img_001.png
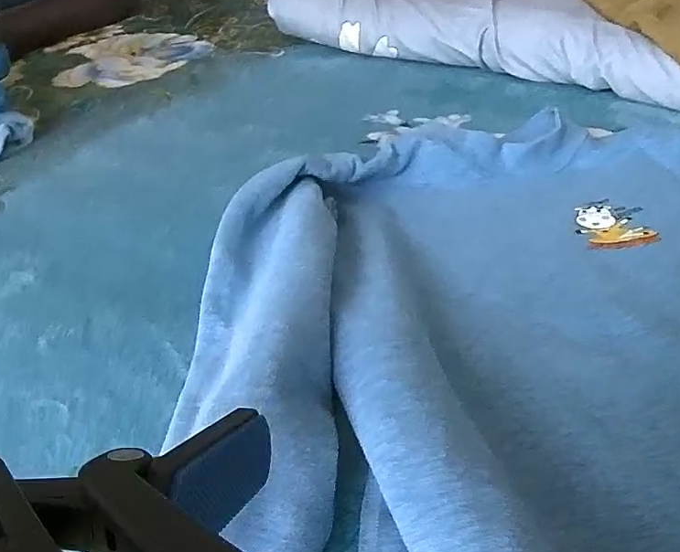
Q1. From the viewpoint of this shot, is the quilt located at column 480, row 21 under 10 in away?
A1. no

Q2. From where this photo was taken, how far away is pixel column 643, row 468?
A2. ~9.3 in

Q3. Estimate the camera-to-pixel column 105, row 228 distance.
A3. ~16.8 in

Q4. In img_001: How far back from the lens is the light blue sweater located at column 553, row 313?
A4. ~12.6 in

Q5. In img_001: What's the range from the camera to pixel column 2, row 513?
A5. ~3.1 in

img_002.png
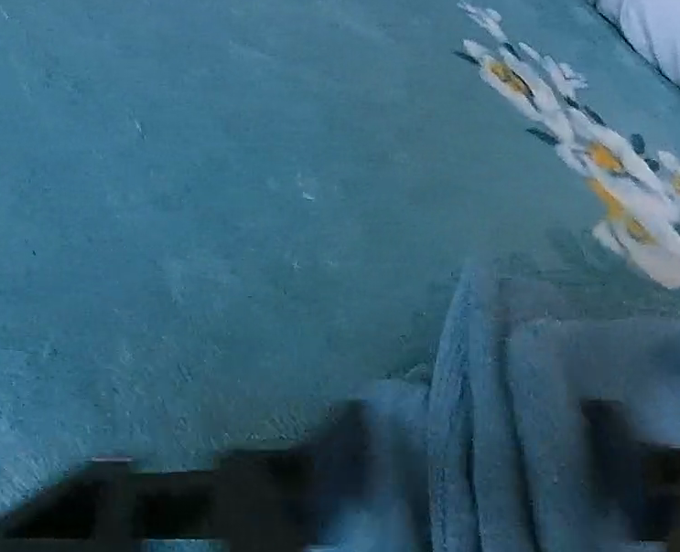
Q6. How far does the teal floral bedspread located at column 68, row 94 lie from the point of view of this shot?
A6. ~7.0 in

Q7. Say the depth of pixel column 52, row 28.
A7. ~7.3 in

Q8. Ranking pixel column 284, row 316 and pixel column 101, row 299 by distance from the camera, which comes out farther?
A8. pixel column 284, row 316

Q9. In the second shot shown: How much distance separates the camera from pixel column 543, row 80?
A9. ~13.4 in

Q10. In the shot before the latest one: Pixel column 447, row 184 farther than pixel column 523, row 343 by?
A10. ~5.4 in

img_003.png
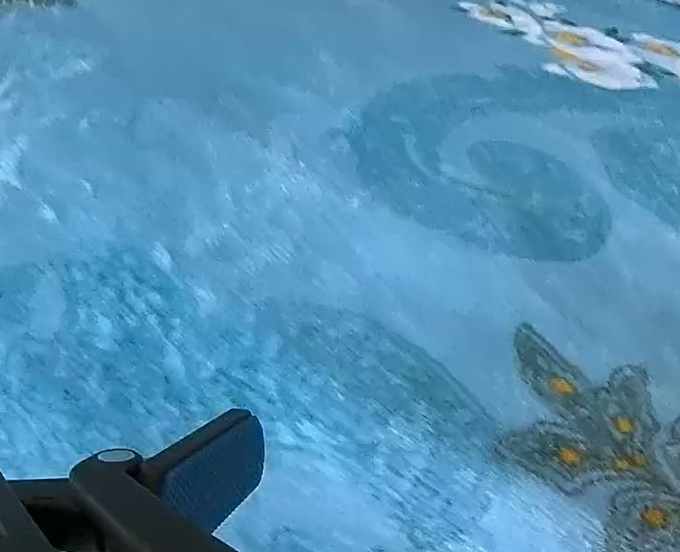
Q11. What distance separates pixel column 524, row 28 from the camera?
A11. ~18.3 in

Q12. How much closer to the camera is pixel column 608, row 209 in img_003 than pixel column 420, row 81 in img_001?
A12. 13.5 in

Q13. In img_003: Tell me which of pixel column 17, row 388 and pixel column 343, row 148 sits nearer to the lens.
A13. pixel column 17, row 388

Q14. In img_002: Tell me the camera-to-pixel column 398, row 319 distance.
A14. ~7.7 in

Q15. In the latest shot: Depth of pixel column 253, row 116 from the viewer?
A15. ~13.3 in

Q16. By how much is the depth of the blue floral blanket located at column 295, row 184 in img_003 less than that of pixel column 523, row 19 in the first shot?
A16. 12.5 in

